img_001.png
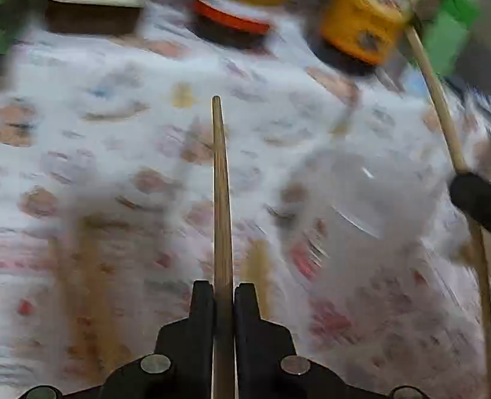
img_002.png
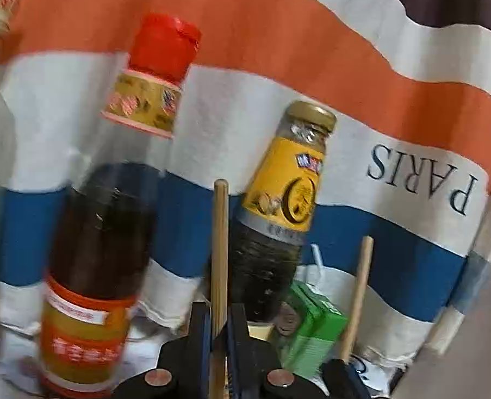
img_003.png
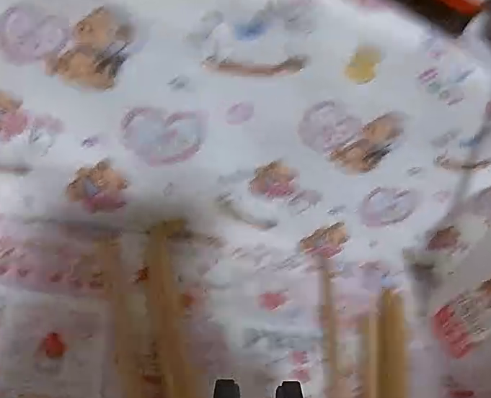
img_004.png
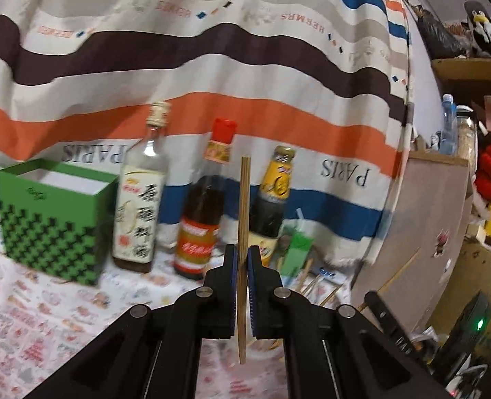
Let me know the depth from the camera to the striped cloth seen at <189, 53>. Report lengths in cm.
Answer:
28.7
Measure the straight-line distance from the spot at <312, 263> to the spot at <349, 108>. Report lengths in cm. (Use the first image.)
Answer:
12.9
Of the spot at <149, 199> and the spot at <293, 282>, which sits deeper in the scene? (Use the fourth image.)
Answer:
spot at <293, 282>
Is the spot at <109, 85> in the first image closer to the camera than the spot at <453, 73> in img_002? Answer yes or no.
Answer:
Yes.
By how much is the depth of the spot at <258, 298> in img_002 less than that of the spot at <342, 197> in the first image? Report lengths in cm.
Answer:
3.5
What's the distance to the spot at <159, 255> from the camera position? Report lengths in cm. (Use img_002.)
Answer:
23.0
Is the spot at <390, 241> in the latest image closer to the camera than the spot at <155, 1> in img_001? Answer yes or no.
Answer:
No.
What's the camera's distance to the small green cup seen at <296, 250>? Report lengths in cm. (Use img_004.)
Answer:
37.4
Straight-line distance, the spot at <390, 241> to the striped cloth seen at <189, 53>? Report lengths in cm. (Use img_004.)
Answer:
54.8
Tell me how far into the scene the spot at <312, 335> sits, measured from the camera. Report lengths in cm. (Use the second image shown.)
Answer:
26.0
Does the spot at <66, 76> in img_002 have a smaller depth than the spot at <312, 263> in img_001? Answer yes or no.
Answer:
Yes.
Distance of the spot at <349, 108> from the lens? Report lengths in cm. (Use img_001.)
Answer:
28.4
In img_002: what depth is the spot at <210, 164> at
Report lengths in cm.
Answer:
21.4
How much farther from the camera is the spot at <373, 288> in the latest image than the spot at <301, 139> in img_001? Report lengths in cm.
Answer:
9.4
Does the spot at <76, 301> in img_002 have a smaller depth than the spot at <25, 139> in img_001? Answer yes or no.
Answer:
Yes.
